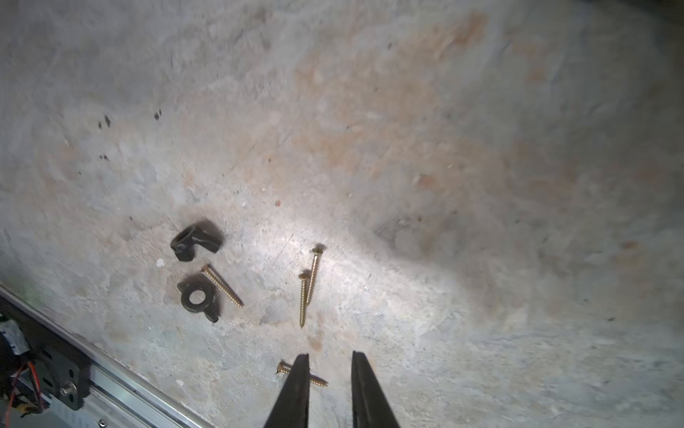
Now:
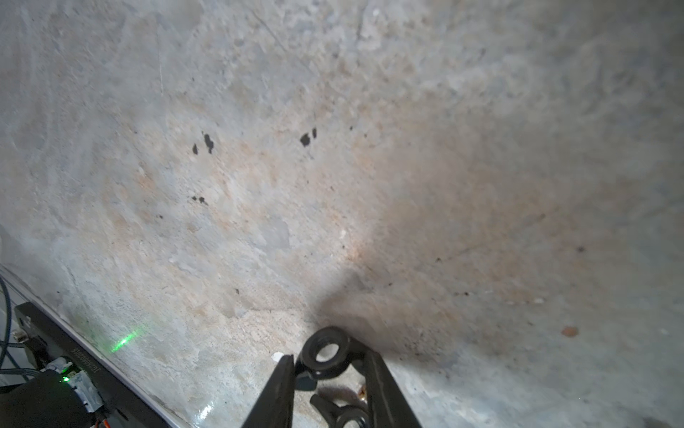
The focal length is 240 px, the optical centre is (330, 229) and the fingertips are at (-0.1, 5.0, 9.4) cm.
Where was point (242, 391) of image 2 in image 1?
[140, 301]
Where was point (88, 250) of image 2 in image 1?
[23, 209]
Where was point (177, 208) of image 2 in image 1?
[90, 165]
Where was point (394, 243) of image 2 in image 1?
[204, 169]
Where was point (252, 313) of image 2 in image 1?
[141, 232]
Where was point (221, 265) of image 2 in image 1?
[119, 201]
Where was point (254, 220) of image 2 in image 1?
[136, 167]
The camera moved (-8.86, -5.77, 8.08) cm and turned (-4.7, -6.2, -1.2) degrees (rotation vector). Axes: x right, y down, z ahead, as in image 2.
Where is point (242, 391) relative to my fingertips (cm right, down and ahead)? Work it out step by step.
In image 1: (140, 301)
Lens distortion: small
Corrected for the turn = (140, 301) rotated by (4.7, 6.2, 1.2) degrees = (181, 272)
Disparity in y = 272 - 391 = -119 px
Pixels from centre = 272 - 229 = 43 px
Depth = (focal length * move down - pixels from centre * move ahead) / disparity = (240 * (-5.77) - 43 * 8.08) / (-119) = (-1384.8 - 347.44) / (-119) = -1732.24 / (-119) = 14.6 cm
Right of the camera ~ -5.3 cm
Down from the camera ~ 9.2 cm
From the fingertips = (right, down, depth) - fingertips = (-5.3, 9.2, 14.6) - (-0.1, 5.0, 9.4) = (-5.2, 4.2, 5.2) cm
Between the fingers? no
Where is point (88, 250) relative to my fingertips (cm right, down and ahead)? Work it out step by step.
In image 1: (23, 209)
Lens distortion: small
Corrected for the turn = (23, 209) rotated by (4.7, 6.2, 1.2) degrees = (81, 187)
Disparity in y = 187 - 250 = -63 px
Pixels from centre = 187 - 229 = -42 px
Depth = (focal length * move down - pixels from centre * move ahead) / disparity = (240 * (-5.77) - (-42) * 8.08) / (-63) = (-1384.8 - (-339.36)) / (-63) = -1045.44 / (-63) = 16.6 cm
Right of the camera ~ -16.8 cm
Down from the camera ~ 1.2 cm
From the fingertips = (right, down, depth) - fingertips = (-16.8, 1.2, 16.6) - (-0.1, 5.0, 9.4) = (-16.7, -3.8, 7.2) cm
Between the fingers? no
